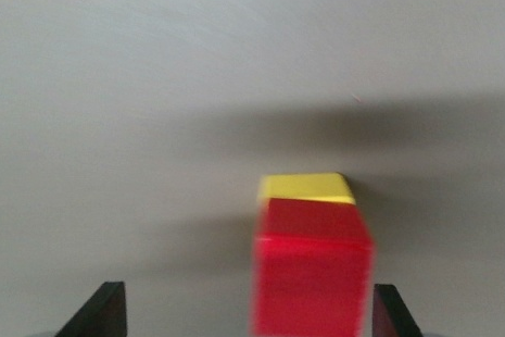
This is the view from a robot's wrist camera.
| lateral correction for the small matte bright-yellow cube at (313, 186) | right |
| the red block at (313, 246) from fingertips, gripper axes (millimetres; use signs: + is right and up and forward) | 25, 15, 11 |
| fingertip plane to the small matte bright-yellow cube at (313, 186) (millimetres) | 87 |
